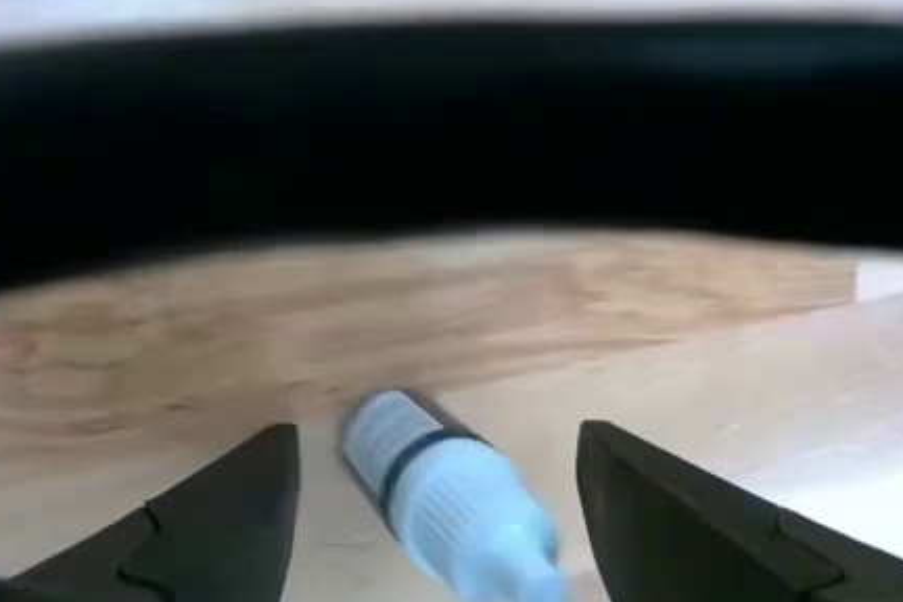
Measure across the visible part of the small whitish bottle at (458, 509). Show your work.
True size ~ 1.7 cm
Opposite edges: (406, 548), (514, 469)
Size in the image = sqrt((514 - 406)**2 + (548 - 469)**2) = 134 px
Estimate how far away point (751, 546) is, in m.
0.065
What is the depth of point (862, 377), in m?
0.148
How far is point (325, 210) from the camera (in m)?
0.104
